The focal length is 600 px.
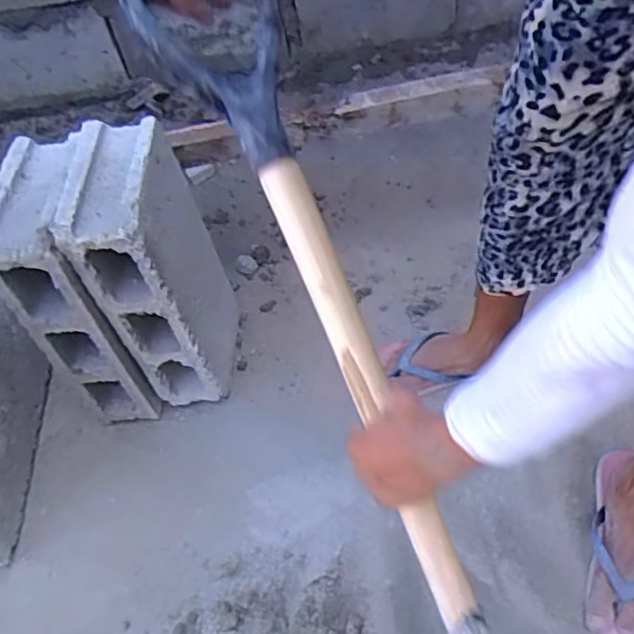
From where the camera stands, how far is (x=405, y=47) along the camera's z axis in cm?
166.9

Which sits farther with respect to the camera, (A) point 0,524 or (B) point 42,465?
(B) point 42,465

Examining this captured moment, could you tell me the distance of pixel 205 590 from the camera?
0.804 metres

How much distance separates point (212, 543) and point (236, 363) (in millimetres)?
313

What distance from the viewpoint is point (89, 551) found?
880 millimetres

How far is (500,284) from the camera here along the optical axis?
790mm

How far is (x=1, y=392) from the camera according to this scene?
95.5cm

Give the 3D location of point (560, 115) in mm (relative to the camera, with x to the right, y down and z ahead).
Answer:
(224, -181, 555)

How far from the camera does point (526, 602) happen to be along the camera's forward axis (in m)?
0.733

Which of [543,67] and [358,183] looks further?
[358,183]

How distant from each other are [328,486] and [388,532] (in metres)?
0.110

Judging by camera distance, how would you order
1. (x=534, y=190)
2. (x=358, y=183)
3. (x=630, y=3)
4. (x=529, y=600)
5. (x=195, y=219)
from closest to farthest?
(x=630, y=3) < (x=534, y=190) < (x=529, y=600) < (x=195, y=219) < (x=358, y=183)

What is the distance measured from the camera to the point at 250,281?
117.6cm

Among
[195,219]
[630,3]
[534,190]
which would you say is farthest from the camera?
[195,219]

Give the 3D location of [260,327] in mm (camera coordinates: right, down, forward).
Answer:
(-99, 25, 1103)

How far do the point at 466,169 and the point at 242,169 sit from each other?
498 mm

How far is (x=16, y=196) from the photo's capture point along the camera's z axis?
781mm

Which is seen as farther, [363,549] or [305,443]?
[305,443]

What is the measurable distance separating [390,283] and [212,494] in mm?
496

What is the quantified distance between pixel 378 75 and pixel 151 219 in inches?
43.24

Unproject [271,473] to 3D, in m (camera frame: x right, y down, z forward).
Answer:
(-0.067, 0.243, 0.909)

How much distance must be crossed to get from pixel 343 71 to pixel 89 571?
1.361m

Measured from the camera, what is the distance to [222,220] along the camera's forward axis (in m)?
1.326
